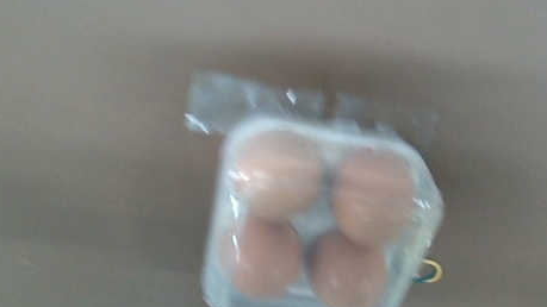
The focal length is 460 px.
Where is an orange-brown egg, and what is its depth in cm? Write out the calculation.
Pixel: (261, 254)
Opposite edges: (222, 257), (302, 257)
Size in pixels = 302 - 222 = 80 px
Actual size: about 4.0 cm
Depth = focal length * actual size / size in pixels = 460 * 4.0 / 80 = 23.0 cm
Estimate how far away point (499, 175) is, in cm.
26.5
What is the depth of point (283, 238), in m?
0.228
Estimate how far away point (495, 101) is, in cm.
24.5
